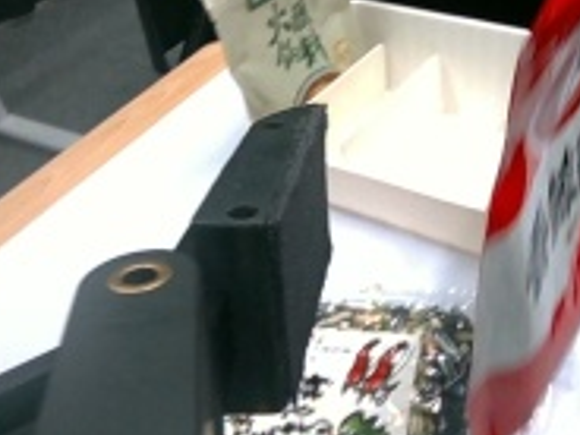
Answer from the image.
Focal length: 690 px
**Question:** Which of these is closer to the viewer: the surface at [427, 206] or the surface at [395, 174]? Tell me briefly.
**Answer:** The surface at [427, 206], by the look of it.

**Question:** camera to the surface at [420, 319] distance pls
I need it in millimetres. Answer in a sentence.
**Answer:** The surface at [420, 319] sits about 386 millimeters away.

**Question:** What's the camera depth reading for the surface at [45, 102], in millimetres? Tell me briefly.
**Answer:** About 2080 millimeters from the camera.

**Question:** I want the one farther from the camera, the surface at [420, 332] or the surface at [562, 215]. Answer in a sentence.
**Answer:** The surface at [420, 332], it's more distant.

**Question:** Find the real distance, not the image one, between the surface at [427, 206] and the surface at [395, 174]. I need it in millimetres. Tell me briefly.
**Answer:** Roughly 88 millimeters in a straight line.

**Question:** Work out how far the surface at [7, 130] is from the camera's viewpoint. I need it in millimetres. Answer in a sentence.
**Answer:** That's 1923 millimeters.

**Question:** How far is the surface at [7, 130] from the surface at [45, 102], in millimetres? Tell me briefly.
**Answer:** approx 190 millimeters

